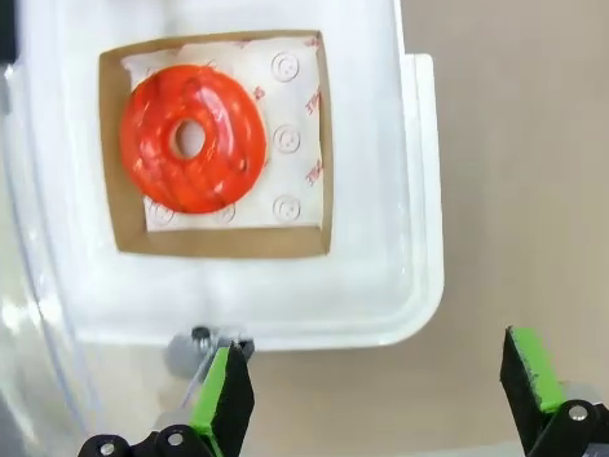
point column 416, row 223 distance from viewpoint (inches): 10.9
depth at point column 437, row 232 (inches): 10.8
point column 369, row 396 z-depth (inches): 13.7
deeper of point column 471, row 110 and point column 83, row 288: point column 83, row 288
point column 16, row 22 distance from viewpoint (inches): 4.1
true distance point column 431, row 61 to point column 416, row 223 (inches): 3.8
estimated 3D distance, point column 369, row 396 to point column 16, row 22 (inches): 13.1
